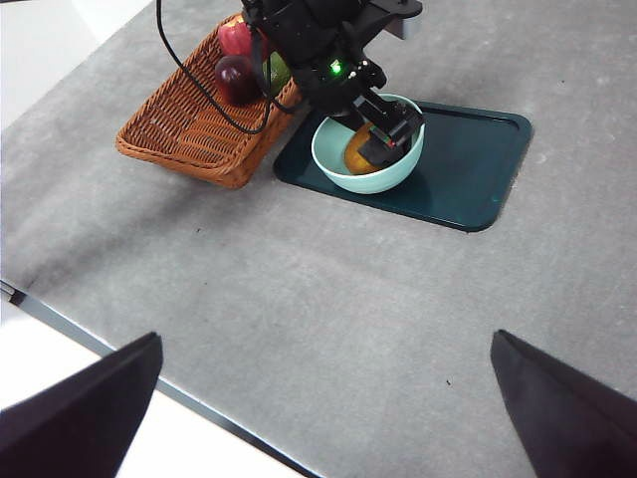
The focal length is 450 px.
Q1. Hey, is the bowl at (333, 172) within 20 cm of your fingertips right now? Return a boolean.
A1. False

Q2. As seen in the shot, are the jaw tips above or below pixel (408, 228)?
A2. Below

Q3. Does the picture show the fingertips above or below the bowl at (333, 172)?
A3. Below

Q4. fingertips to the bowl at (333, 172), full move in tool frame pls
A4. Right: 0.8 cm; down: 3.6 cm; forward: 36.7 cm

